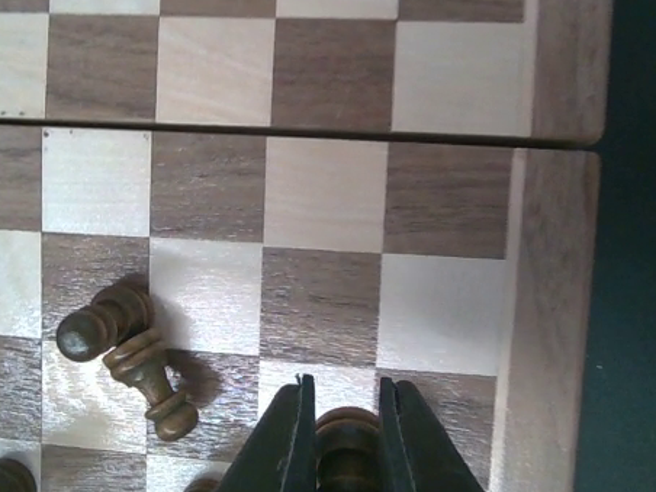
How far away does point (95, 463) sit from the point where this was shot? 16.0 cm
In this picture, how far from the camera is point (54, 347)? 15.7 cm
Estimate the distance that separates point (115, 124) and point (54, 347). 6.4 cm
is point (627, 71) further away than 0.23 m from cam No
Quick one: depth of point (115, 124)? 14.8 cm
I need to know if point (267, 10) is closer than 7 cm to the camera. No
